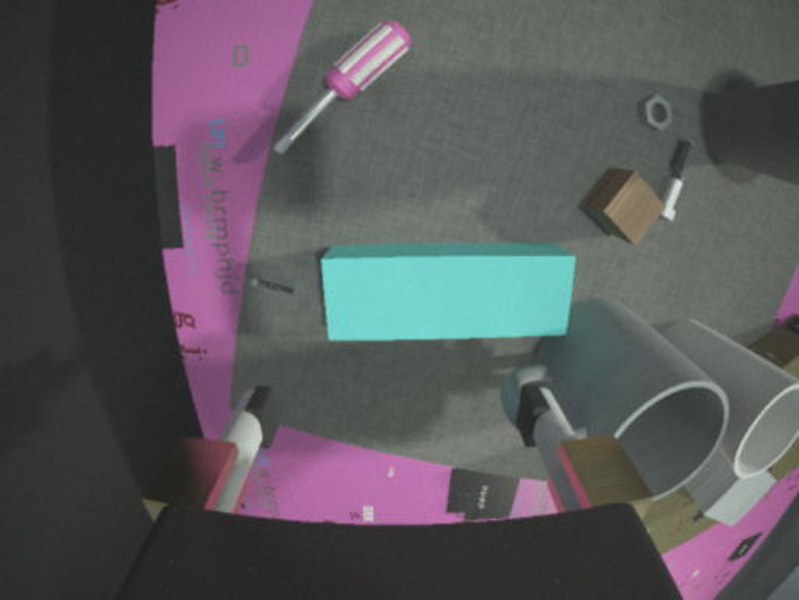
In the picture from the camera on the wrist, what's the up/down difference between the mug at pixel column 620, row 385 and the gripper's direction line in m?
0.009 m up
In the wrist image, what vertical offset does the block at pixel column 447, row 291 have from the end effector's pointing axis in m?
0.035 m up
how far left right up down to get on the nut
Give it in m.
0.161 m to the right and 0.144 m up
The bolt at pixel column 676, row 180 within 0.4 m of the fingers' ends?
yes
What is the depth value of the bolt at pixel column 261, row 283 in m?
approximately 0.233 m
